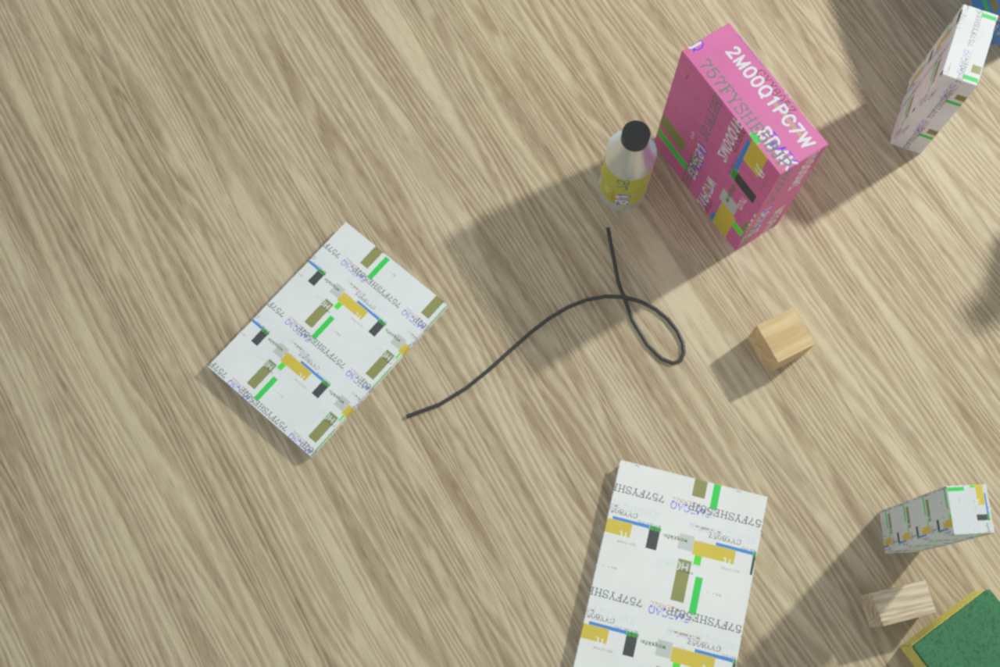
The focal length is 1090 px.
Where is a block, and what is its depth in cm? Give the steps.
Position in the image: (898, 604)
Edge pixels: (865, 612), (930, 595)
Apparent size = √((930 - 865)² + (612 - 595)²) = 67 px
True size ≈ 6.6 cm
Distance = focal length · true size / apparent size = 1090 · 6.6 / 67 = 107.4 cm
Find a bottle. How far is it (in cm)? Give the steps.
Position in the image: (627, 166)
Edge pixels: (604, 159), (652, 171)
Apparent size = √((652 - 604)² + (171 - 159)²) = 49 px
True size ≈ 5.3 cm
Distance = focal length · true size / apparent size = 1090 · 5.3 / 49 = 117.9 cm
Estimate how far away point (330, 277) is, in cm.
122.5
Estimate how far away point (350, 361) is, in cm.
119.7
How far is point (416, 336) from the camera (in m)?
1.205
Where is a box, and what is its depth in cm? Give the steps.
Position in the image: (736, 137)
Edge pixels: (678, 62), (787, 205)
Apparent size = √((787 - 678)² + (205 - 62)²) = 180 px
True size ≈ 19.7 cm
Distance = focal length · true size / apparent size = 1090 · 19.7 / 180 = 119.3 cm
